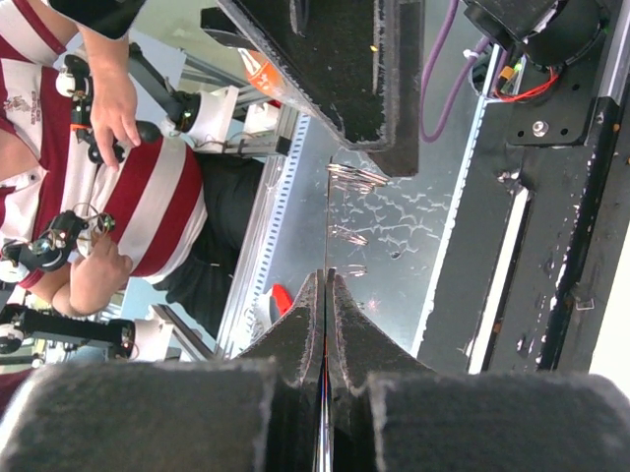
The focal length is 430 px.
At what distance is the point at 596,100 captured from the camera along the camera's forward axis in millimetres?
343

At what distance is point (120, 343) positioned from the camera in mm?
983

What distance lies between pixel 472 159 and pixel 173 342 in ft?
2.496

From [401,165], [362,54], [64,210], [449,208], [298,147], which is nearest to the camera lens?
[362,54]

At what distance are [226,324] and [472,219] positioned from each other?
525 mm

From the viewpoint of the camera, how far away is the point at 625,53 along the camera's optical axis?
0.340 m

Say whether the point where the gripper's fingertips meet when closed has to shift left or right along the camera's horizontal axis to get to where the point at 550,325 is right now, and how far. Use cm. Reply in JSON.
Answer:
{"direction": "right", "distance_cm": 18.9}

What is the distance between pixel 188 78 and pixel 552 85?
1.863 metres

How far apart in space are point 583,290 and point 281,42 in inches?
13.06

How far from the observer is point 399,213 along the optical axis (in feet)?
1.632

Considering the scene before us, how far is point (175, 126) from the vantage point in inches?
37.30

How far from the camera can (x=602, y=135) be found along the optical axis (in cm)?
33.8

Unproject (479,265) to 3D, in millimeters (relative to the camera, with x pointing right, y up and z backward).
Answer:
(157, -28, -398)

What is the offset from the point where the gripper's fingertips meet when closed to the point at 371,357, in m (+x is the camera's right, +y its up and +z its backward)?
(0.007, -0.006, 0.071)

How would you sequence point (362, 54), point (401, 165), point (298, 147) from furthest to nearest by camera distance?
1. point (298, 147)
2. point (401, 165)
3. point (362, 54)

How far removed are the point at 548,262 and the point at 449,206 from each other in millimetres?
120

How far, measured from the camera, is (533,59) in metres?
0.372

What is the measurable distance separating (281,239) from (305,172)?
11.7cm

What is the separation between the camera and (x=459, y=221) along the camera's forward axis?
42.7cm

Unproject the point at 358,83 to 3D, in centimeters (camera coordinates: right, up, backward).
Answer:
(1.1, 3.7, -10.2)

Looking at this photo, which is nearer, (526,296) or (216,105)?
(526,296)

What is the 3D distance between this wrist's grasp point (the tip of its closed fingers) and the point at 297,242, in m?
0.513

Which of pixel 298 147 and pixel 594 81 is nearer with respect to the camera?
pixel 594 81

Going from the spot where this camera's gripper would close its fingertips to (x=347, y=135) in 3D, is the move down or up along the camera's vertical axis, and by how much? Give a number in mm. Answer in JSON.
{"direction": "up", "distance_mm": 42}

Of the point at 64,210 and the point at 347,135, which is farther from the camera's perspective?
the point at 64,210

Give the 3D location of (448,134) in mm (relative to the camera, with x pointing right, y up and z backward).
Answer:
(149, 113, -466)

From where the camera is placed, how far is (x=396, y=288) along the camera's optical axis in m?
0.476
